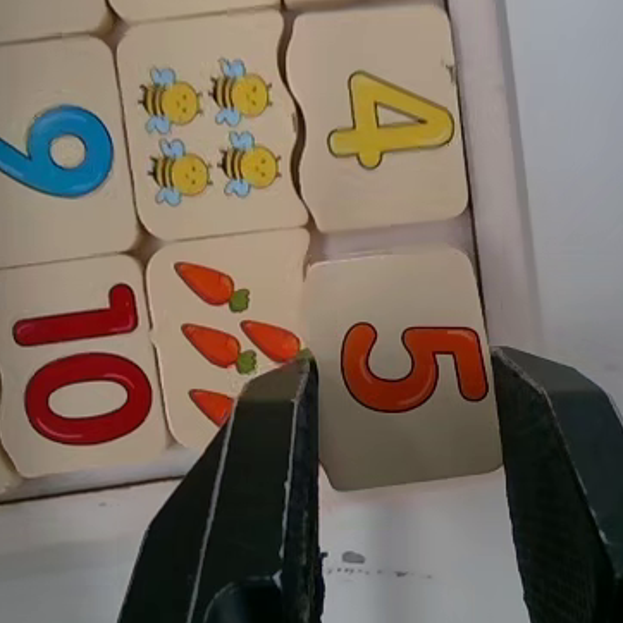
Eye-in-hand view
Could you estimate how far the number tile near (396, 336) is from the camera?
around 10.0 cm

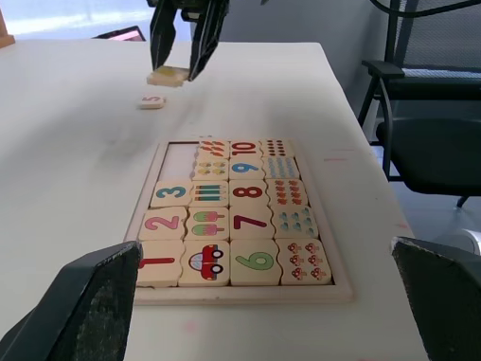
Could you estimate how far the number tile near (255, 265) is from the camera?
around 21.2 cm

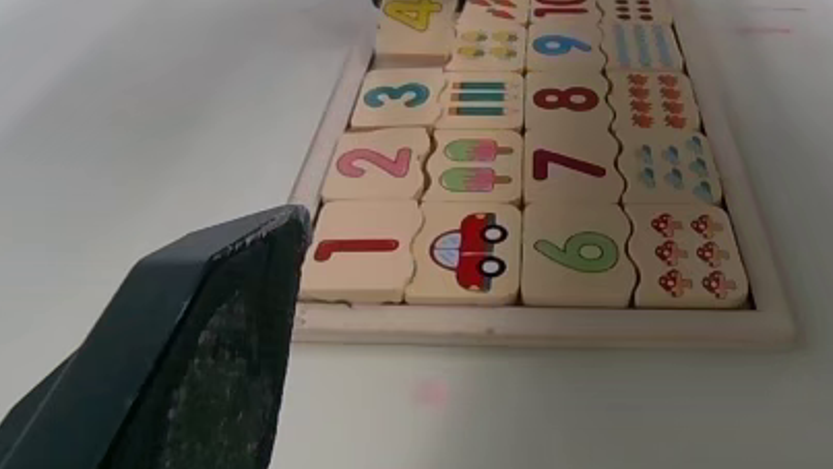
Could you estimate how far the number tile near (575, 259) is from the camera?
around 20.7 cm

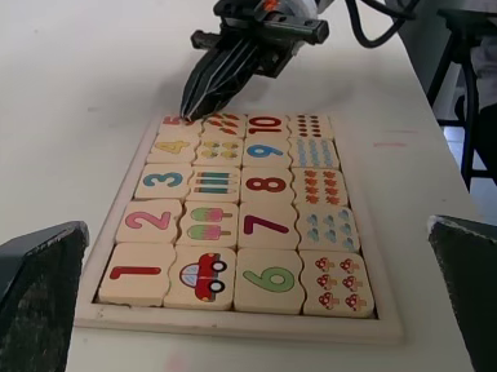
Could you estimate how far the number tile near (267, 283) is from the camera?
around 21.2 cm

